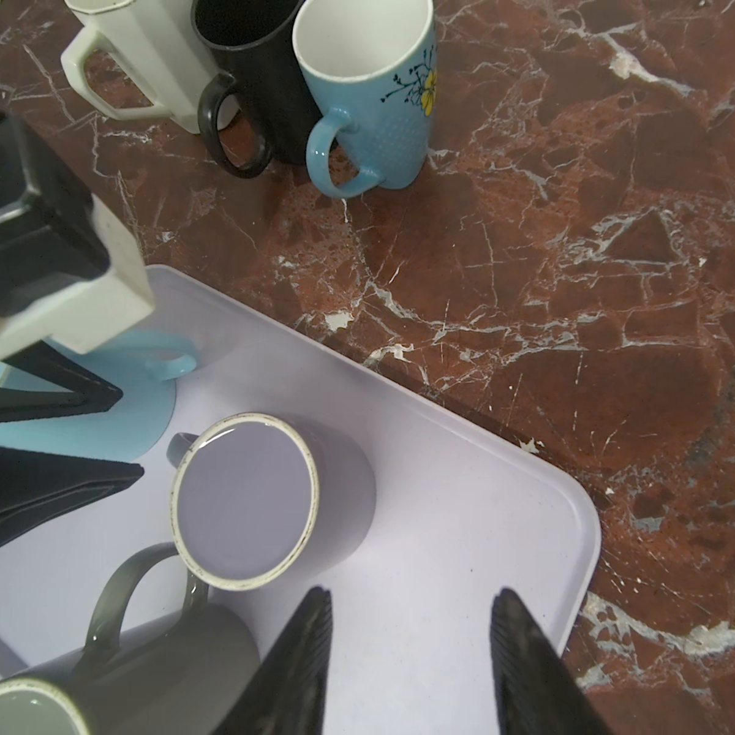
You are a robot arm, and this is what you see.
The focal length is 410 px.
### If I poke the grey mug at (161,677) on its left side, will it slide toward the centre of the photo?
yes

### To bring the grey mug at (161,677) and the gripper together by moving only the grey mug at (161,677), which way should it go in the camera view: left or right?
right

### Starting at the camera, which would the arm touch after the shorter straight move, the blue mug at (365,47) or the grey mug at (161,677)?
the grey mug

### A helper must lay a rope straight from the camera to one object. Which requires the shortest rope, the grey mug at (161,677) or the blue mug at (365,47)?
the grey mug

